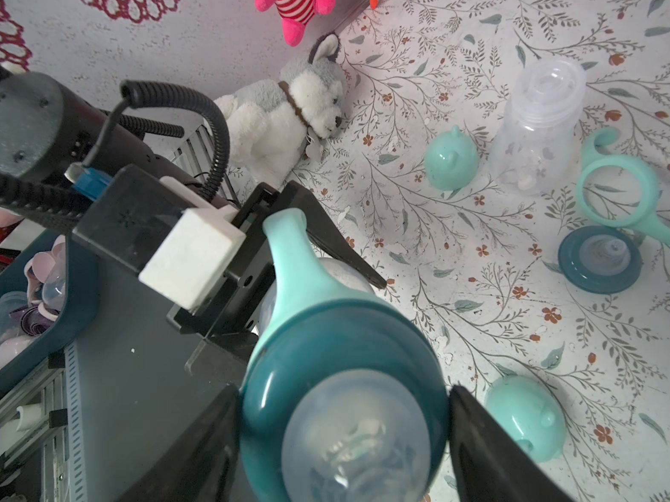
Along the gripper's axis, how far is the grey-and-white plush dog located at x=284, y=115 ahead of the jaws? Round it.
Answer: Roughly 40cm
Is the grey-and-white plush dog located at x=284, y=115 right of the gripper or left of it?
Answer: Left
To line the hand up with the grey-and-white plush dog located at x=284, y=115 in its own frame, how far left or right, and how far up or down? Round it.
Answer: Left by 10cm; up by 5cm
